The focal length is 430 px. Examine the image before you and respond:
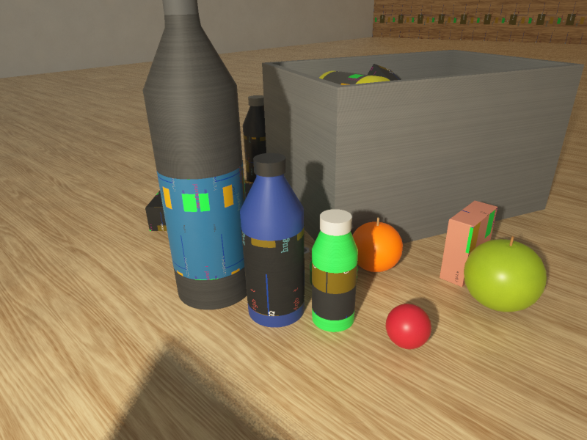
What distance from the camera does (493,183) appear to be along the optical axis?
61.4 cm

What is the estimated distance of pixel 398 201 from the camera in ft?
1.836

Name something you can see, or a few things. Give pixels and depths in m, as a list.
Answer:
- bottle (197, 160): 0.396 m
- ball (408, 326): 0.391 m

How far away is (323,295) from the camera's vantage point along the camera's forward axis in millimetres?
420

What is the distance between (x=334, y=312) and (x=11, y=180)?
29.86 inches

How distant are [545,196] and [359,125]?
37.6 cm

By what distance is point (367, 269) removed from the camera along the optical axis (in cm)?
51.8

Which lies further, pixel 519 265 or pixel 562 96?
pixel 562 96

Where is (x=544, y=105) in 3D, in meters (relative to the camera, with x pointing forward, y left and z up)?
(0.588, -0.347, 0.159)

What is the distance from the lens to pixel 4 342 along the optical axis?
1.422 feet

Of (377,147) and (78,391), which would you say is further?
(377,147)

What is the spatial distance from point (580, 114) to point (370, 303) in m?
1.136

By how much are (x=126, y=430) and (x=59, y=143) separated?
0.942 metres

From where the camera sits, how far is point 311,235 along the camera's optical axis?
2.021 feet

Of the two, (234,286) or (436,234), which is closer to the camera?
(234,286)

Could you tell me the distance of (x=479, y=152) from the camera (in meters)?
0.579

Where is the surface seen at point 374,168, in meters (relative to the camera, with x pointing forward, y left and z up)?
(0.523, -0.100, 0.064)

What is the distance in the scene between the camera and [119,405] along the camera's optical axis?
361 mm
